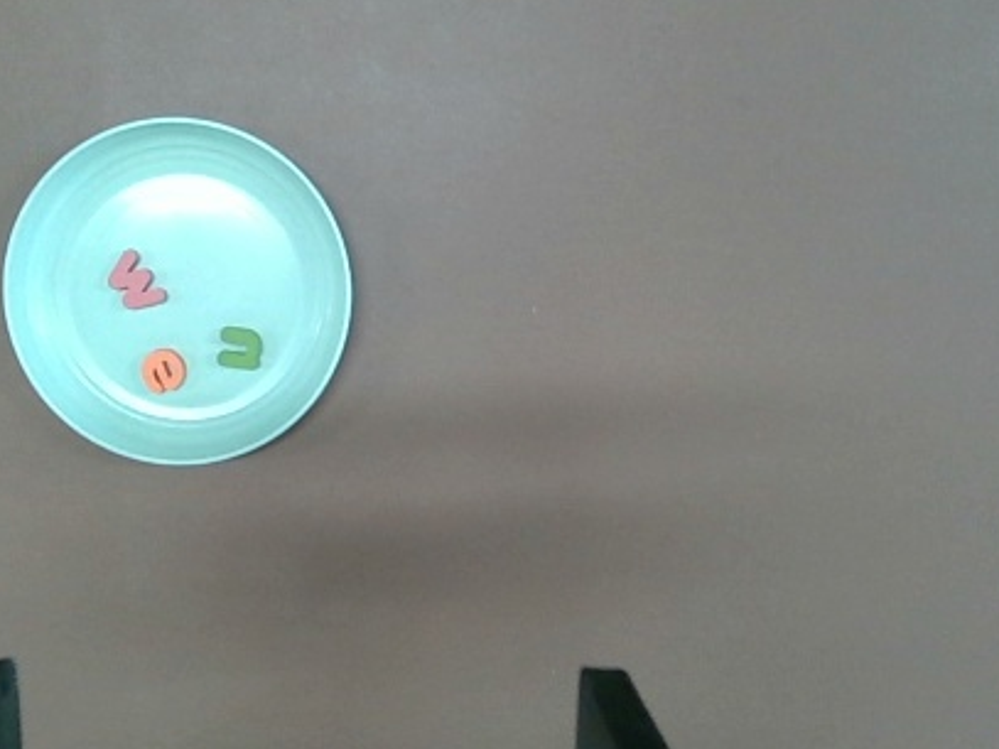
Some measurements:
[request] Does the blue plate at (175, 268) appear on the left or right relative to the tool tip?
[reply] left
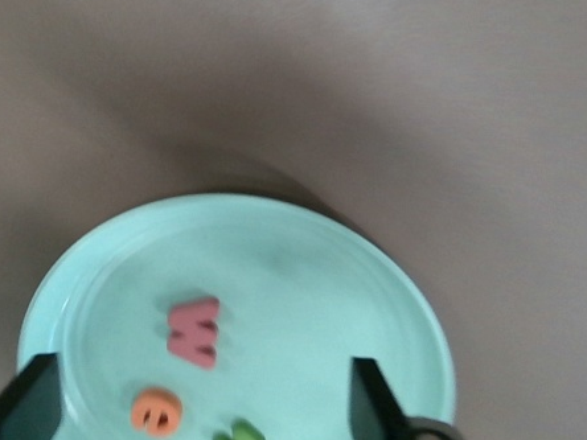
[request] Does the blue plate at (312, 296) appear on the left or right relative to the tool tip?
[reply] right
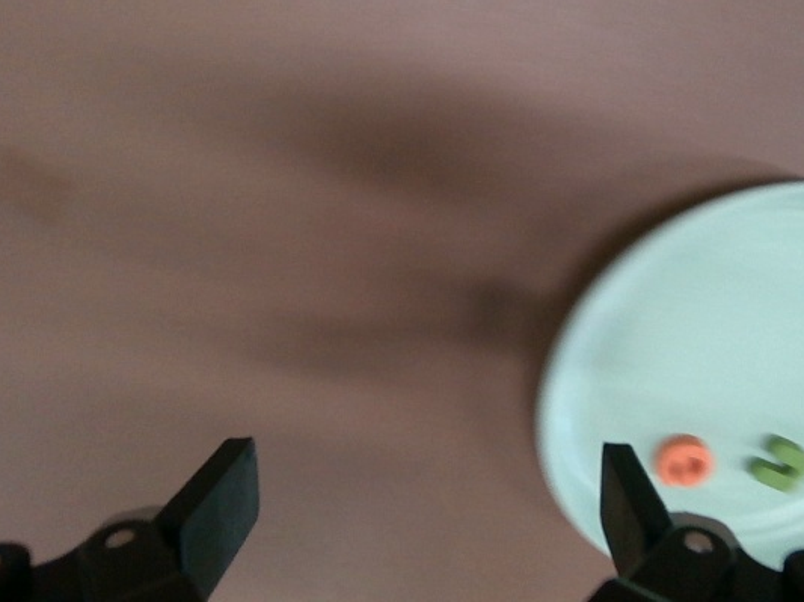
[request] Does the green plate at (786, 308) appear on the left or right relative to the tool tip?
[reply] right
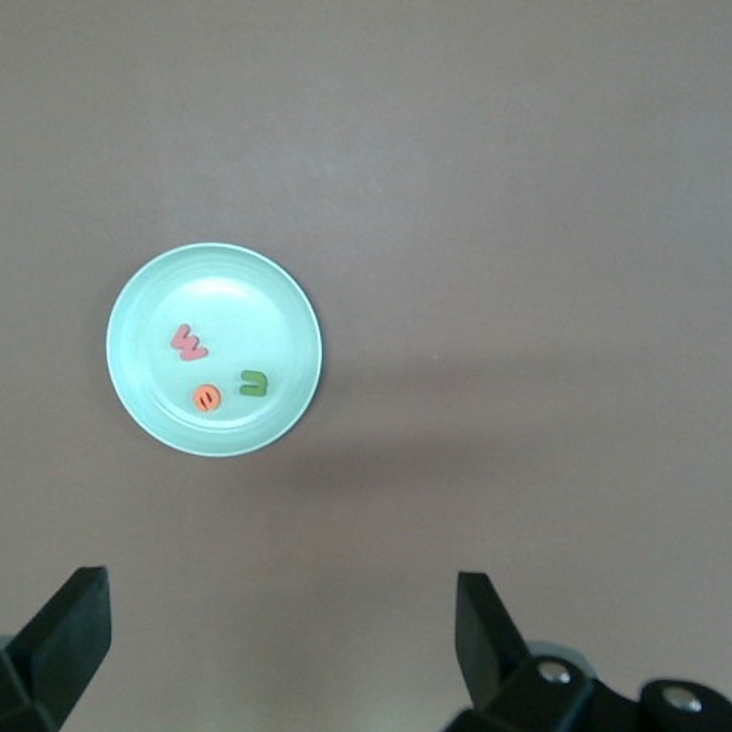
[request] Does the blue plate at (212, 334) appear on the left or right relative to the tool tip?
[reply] left
